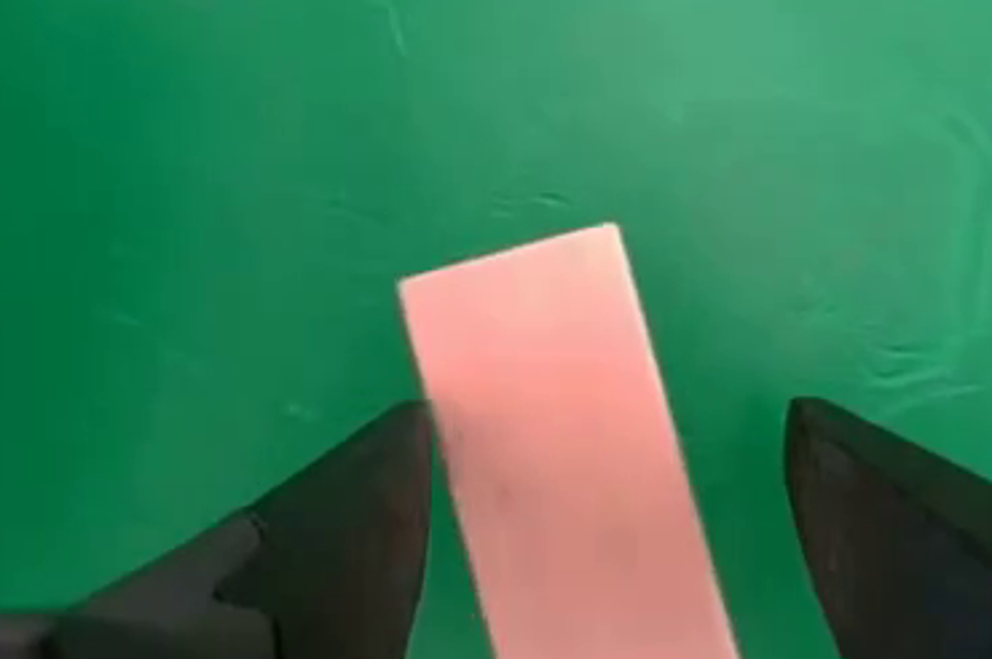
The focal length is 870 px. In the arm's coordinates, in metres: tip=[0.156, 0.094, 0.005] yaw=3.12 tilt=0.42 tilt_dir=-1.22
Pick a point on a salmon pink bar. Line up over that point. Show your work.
Salmon pink bar: pixel (569, 480)
Spot straight below the gripper: (603, 430)
Offset right in the picture ≈ -0.004 m
Offset up in the picture ≈ -0.006 m
Picture right, in the arm's axes = (cos(yaw), sin(yaw)) = (cos(3.12), sin(3.12)) = (-1.000, 0.022)
Picture up, in the arm's axes = (-sin(yaw), cos(yaw)) = (-0.022, -1.000)
Move = offset right × picture right + offset up × picture up = -0.004 × (-1.000, 0.022) + (-0.006) × (-0.022, -1.000) = (0.004, 0.006) m
Goal = tip + move = (0.156, 0.094) + (0.004, 0.006) = (0.160, 0.100) m
Distance to move = √(0.004² + 0.006²) = 0.007 m
Lined up already (within 0.02 m)? 0.007 < 0.02, so yes
